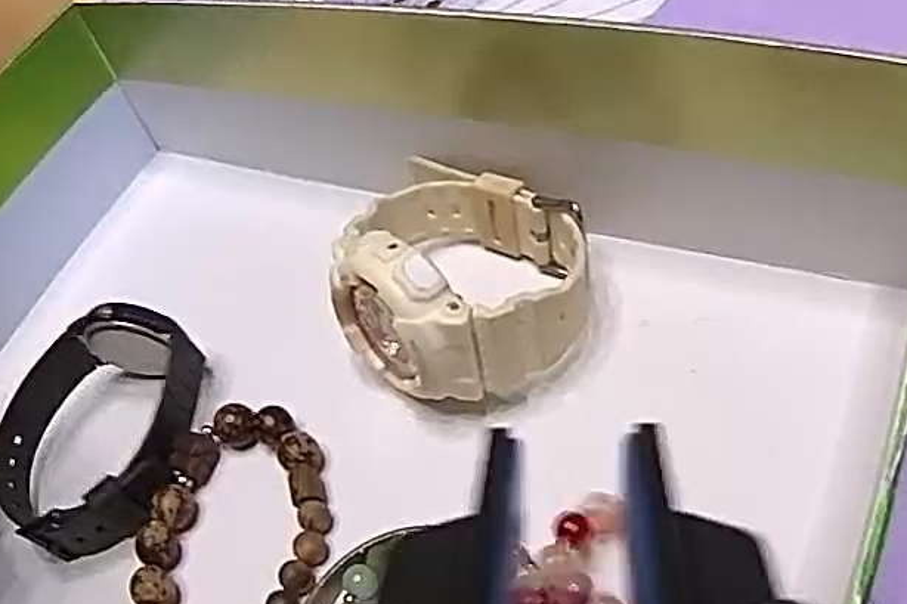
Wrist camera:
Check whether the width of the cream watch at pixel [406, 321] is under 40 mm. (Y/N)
N
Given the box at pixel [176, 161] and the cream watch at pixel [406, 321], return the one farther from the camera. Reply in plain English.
The box lies farther out.
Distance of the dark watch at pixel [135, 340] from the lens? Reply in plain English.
229 mm, roughly.
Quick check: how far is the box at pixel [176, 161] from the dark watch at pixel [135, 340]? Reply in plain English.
I'd say 104 mm.
